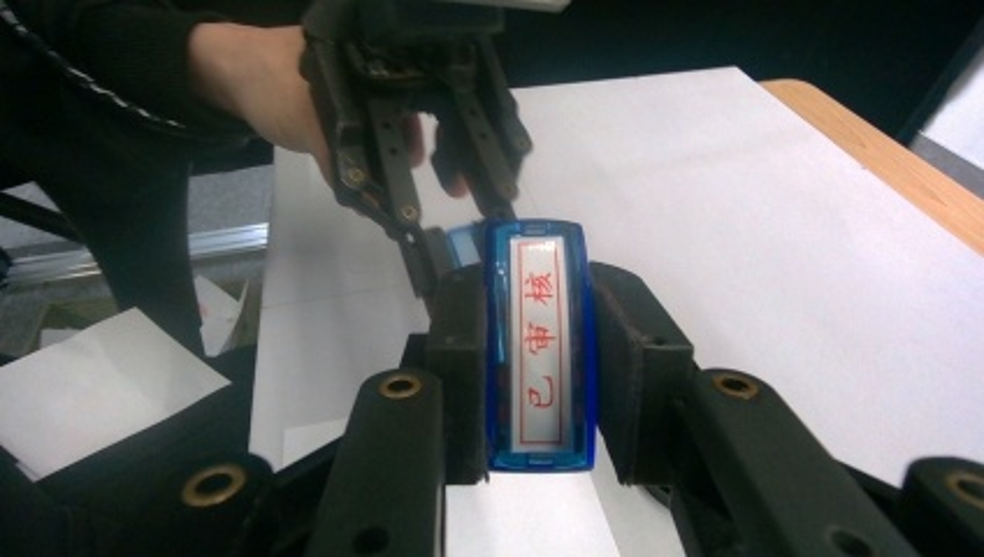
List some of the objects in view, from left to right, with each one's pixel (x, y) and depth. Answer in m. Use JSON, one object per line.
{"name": "white paper sheet", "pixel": [61, 404], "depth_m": 0.273}
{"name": "white paper sheet", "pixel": [221, 312], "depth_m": 1.102}
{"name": "white paper sheet", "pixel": [300, 442], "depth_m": 0.258}
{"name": "white paper sheet", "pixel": [511, 514], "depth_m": 0.236}

